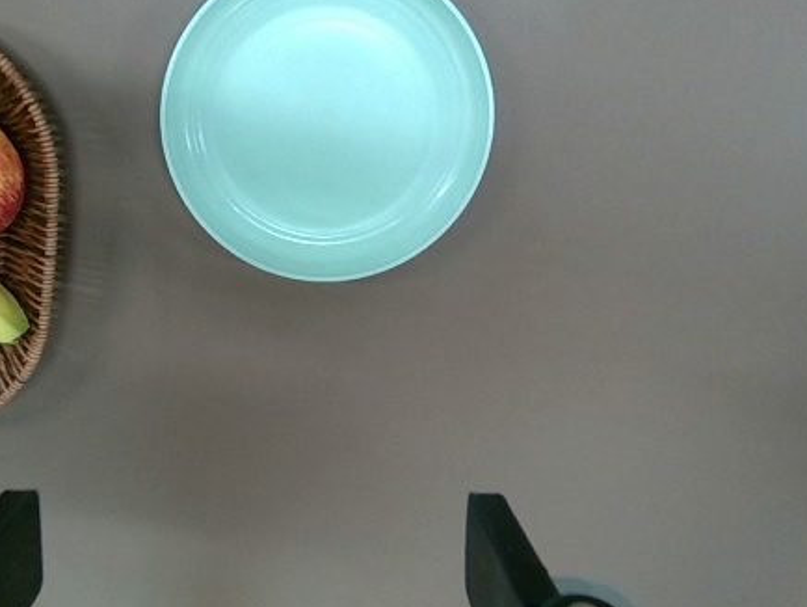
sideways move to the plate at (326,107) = right by 25 mm
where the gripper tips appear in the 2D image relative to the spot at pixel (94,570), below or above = above
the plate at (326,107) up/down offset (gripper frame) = up by 116 mm
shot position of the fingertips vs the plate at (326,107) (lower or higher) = lower
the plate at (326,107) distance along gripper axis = 293 mm
